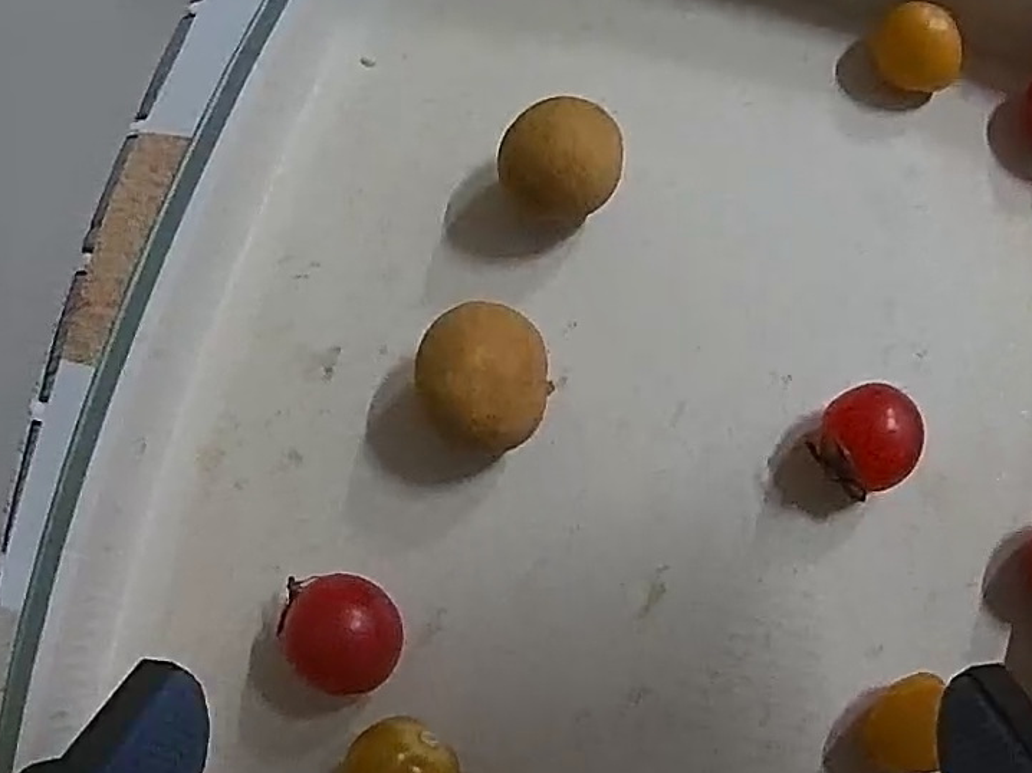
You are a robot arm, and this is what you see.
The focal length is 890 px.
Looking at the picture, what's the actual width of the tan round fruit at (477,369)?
about 2.5 cm
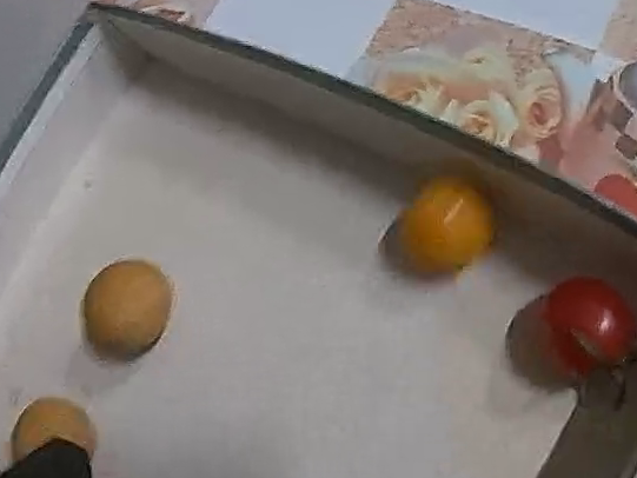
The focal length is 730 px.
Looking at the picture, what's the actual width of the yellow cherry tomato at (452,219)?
about 2.3 cm
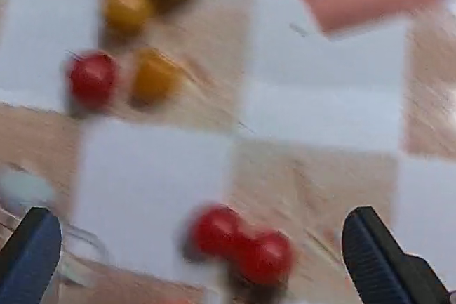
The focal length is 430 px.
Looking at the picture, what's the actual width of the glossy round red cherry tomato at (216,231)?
about 1.8 cm
